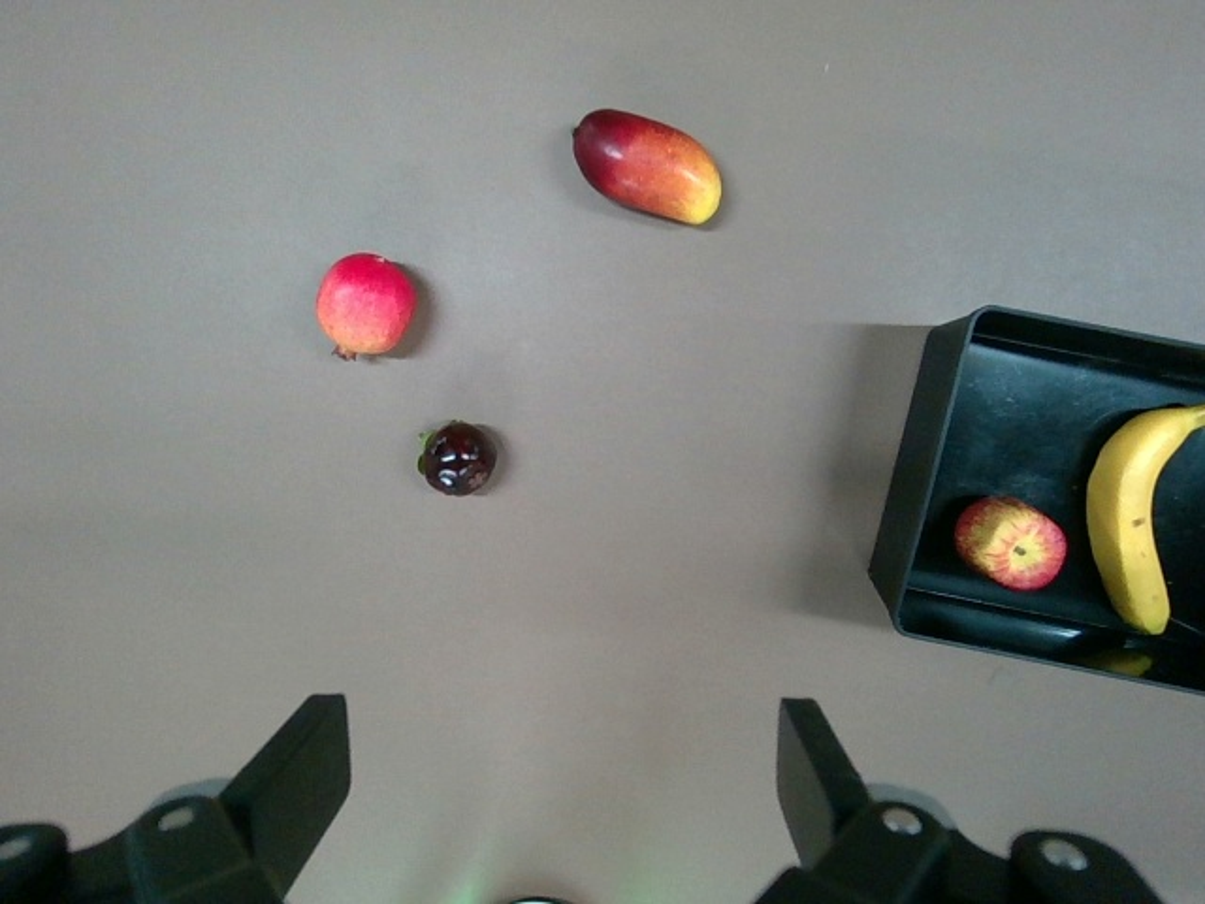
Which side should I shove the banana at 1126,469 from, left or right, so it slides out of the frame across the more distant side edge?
Right.
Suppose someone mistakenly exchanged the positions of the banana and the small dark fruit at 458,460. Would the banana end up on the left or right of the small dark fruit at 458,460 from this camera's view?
Left.
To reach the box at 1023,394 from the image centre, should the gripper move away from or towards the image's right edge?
Towards.
